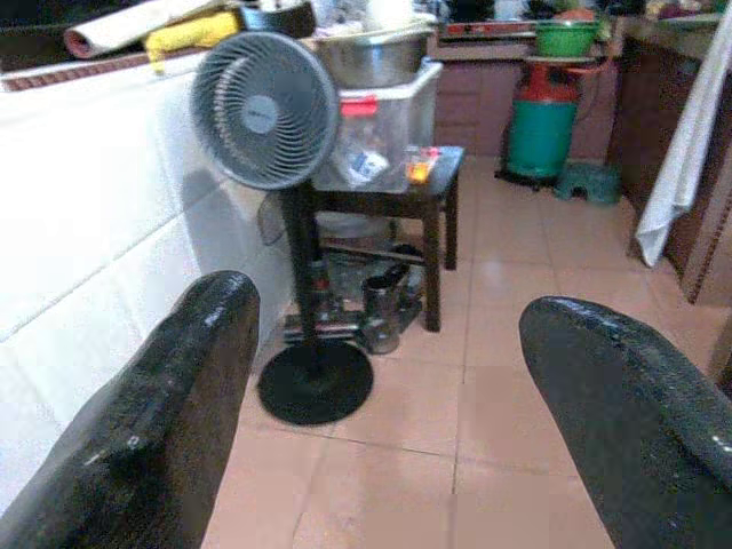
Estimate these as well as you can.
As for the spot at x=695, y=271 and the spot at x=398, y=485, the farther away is the spot at x=695, y=271.
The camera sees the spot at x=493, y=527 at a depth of 853 millimetres.
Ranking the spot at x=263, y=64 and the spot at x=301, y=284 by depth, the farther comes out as the spot at x=301, y=284.
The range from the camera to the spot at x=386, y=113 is 999 millimetres.
